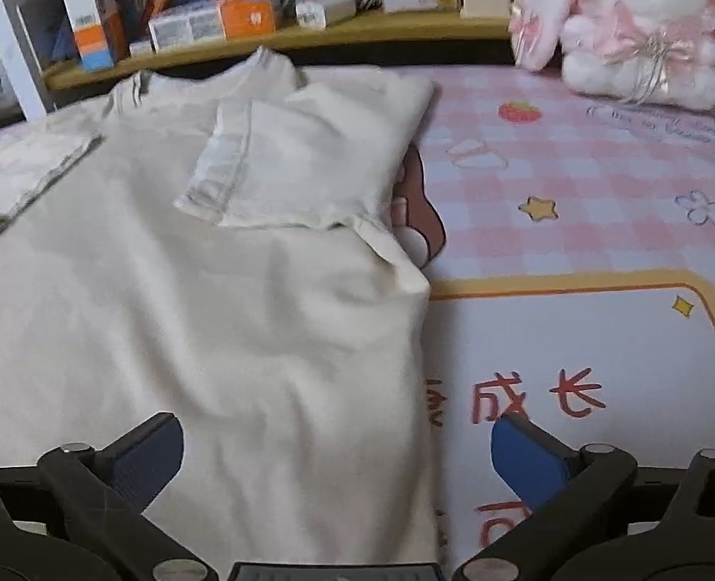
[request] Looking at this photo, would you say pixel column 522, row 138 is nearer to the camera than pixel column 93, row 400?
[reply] no
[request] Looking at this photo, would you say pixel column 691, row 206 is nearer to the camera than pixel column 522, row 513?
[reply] no
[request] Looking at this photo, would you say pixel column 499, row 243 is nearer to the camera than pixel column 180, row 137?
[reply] yes
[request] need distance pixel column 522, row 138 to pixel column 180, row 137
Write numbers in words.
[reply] eleven inches
